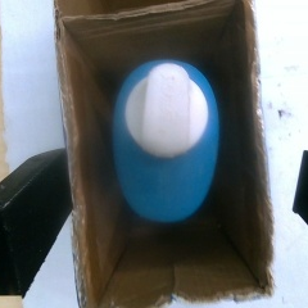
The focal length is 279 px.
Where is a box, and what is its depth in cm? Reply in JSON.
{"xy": [250, 160], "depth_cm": 14.2}
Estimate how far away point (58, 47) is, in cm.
14.0
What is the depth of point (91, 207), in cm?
15.1
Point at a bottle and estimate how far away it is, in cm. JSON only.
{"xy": [166, 140], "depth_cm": 10.4}
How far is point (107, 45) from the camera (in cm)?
16.6
